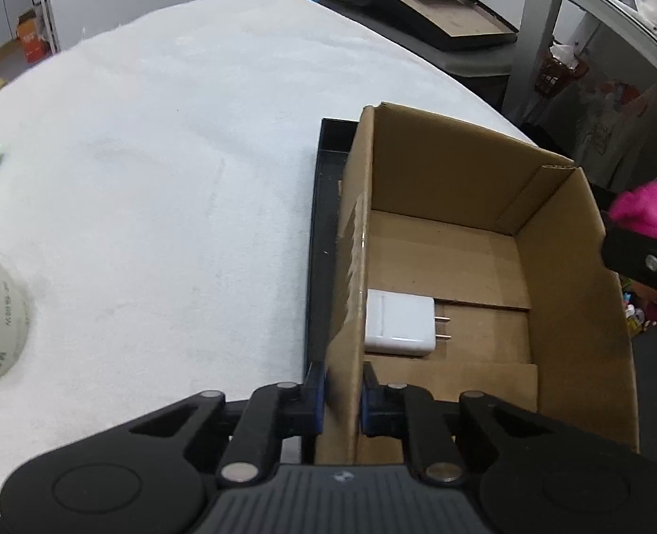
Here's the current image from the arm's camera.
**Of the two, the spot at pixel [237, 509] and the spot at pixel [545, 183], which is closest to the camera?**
the spot at pixel [237, 509]

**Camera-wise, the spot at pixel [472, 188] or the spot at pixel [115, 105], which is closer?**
the spot at pixel [472, 188]

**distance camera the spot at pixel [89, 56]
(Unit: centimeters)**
approx. 34.3 cm

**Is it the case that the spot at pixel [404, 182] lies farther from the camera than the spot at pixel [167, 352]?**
yes

